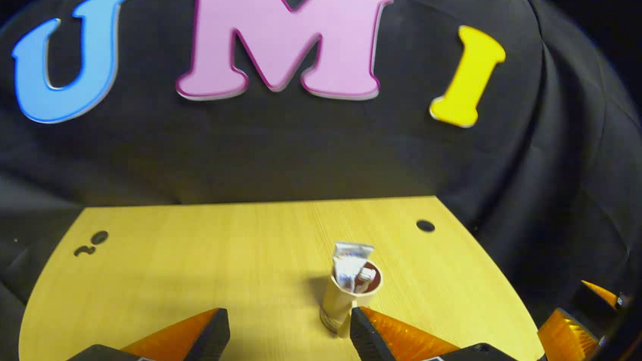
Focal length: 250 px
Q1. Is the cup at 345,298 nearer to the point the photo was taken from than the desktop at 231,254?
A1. yes

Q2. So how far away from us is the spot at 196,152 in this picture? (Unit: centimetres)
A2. 44.4

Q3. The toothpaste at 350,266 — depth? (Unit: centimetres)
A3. 29.5

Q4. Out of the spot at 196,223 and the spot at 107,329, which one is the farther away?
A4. spot at 196,223

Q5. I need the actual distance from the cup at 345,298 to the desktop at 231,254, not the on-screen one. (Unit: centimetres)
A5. 25.9

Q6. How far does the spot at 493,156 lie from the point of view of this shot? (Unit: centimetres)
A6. 62.6

